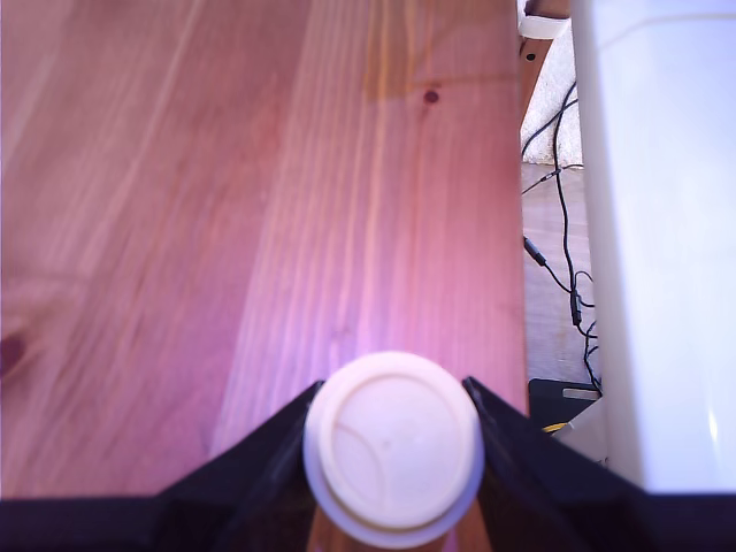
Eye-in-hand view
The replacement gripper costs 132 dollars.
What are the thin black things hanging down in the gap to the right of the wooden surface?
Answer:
Cables
Can you measure the spot at (x=393, y=446) to pixel (x=133, y=27), in inches? Leave out the unit.
Answer:
7.6
5 inches — is pixel (x=133, y=27) closer than that to the camera? Answer yes or no.
Answer:
No.
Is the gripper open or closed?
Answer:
The gripper is closed around a round object.
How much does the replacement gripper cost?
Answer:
132 dollars
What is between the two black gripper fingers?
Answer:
A round, pale object
